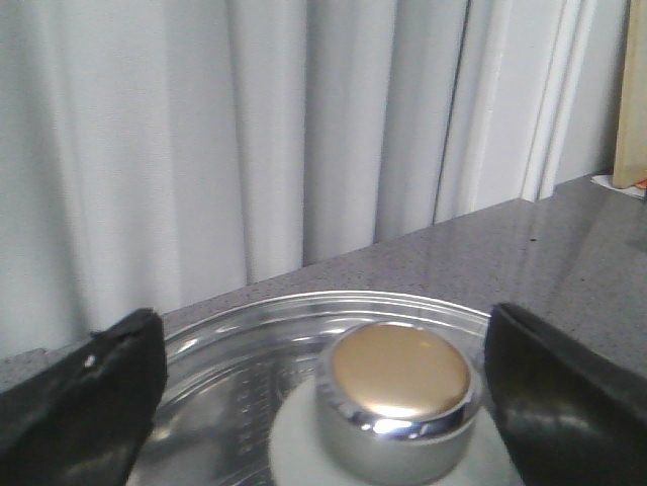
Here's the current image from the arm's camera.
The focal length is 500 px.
Operator: Give me the depth of the point at (31, 49). Use centimeters. No need to be exact. Spell it out.
Robot: Thirty-seven centimetres
Operator: Estimate depth: the point at (487, 88). Use centimeters. No need to be exact. Spell it out.
Robot: Sixty-eight centimetres
Operator: how far away is the point at (10, 307) from the camera in this shot
Use centimeters. No need to be exact. Spell it out.
Robot: Forty-two centimetres
Operator: What's the distance from my viewpoint to the point at (25, 304) (centimeters)? No need to be exact. Spell it out.
Robot: Forty-three centimetres
Operator: Tell me how far it is between the point at (463, 185) and the point at (10, 307). Use centimeters. No need to be exact. Spell it out.
Robot: Fifty-eight centimetres
Operator: Out of the point at (100, 173) and the point at (511, 268), which one is the farther away?
Robot: The point at (511, 268)
Operator: So how far away from us is the point at (463, 185) in this picture (centimeters)? No need to be exact. Spell it out.
Robot: Seventy-four centimetres
